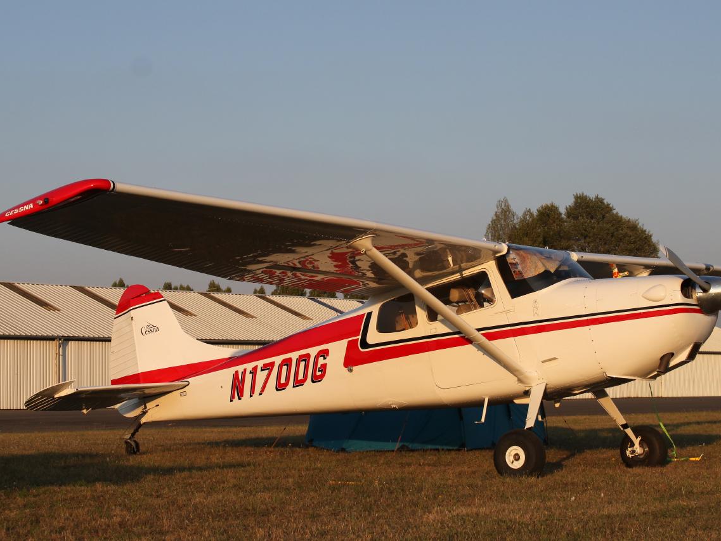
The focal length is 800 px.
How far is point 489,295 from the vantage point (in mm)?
9467

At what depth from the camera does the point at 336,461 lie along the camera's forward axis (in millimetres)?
11156

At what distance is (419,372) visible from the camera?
10.00 meters

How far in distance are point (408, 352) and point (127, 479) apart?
11.9 feet

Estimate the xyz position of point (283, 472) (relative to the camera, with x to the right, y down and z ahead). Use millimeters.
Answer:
(-915, 2413, 9612)

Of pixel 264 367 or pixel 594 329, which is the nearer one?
pixel 594 329

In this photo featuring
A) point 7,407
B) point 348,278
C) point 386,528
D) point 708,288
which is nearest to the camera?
point 386,528

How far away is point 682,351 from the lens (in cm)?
849

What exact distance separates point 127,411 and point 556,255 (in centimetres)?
712

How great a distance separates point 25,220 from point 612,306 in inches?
232

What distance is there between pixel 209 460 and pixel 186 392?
5.69 feet

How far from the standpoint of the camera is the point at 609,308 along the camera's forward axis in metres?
8.63

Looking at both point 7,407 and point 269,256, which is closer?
point 269,256

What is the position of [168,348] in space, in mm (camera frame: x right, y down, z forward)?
(-3063, 1248, 12924)

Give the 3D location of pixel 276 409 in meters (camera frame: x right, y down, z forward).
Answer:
(-1.21, 1.99, 11.57)

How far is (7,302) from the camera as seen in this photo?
36886 mm

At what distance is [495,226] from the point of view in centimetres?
7529

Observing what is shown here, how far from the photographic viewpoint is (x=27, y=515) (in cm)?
662

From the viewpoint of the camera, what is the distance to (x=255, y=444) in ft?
45.2

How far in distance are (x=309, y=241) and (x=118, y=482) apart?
3.28m

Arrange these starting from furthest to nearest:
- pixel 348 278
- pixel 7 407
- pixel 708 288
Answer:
pixel 7 407 → pixel 348 278 → pixel 708 288

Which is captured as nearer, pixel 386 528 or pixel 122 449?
pixel 386 528

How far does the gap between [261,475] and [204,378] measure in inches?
134
